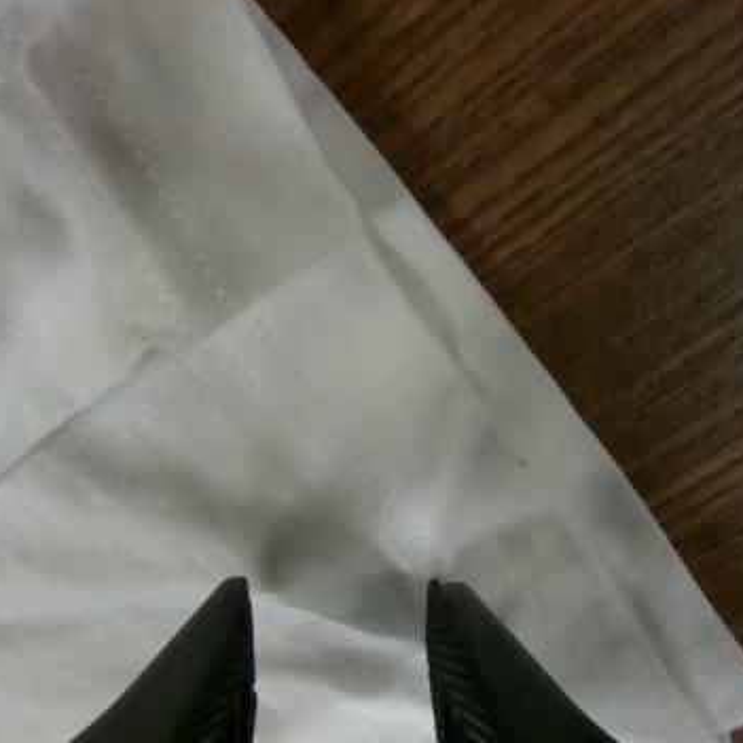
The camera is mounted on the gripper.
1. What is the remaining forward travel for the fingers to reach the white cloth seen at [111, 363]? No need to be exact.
About 0.02 m.
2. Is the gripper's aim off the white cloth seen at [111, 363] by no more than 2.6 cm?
No.
